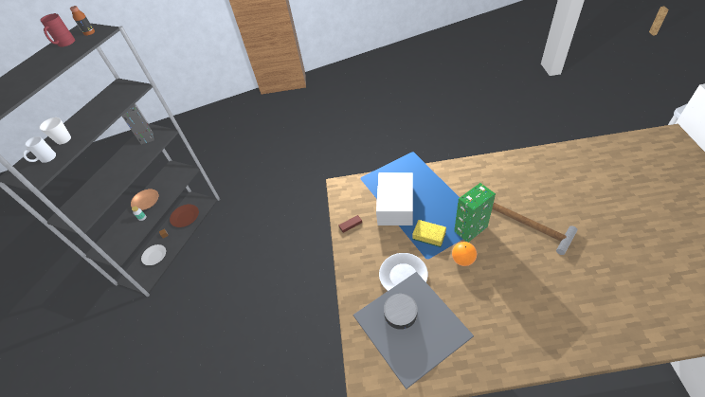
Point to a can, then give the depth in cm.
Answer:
[400, 311], 102.9 cm

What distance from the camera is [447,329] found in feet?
3.349

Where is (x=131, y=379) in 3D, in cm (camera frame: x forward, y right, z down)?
(213.7, -111.3, 91.4)

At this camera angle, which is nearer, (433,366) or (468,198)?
(433,366)

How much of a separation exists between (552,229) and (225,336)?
1715mm

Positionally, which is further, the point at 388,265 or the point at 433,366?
the point at 388,265

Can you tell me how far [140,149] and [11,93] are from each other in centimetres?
69.1

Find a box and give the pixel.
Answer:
(474, 211)

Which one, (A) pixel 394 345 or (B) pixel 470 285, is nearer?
(A) pixel 394 345

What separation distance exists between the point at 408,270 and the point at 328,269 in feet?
3.714

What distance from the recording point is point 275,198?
9.216 ft

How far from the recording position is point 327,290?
2.325m

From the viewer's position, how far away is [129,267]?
2570mm

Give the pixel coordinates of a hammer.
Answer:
(541, 227)

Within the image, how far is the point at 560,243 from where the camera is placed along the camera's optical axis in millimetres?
1324

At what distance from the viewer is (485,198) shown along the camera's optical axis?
4.165 feet

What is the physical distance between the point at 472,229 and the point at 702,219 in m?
0.774

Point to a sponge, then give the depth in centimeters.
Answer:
(429,233), 138.6 centimeters

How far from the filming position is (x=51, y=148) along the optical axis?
75.17 inches

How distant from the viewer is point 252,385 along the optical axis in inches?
80.49

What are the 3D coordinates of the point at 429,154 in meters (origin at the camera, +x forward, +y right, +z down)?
(2.907, 0.547, -0.306)
